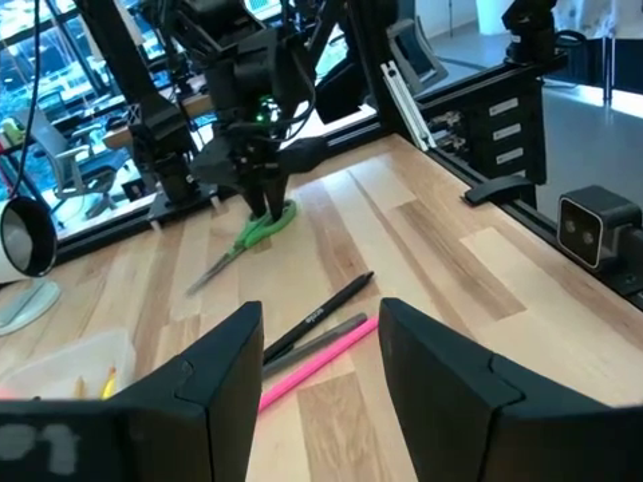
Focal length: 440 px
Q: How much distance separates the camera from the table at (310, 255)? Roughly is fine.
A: 48 centimeters
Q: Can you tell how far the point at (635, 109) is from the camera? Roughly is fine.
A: 192 centimeters
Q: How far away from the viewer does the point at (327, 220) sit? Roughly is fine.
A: 54 centimeters
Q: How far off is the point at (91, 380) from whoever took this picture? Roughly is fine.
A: 40 centimeters
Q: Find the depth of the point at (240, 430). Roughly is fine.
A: 8 centimeters
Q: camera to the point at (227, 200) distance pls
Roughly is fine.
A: 71 centimeters
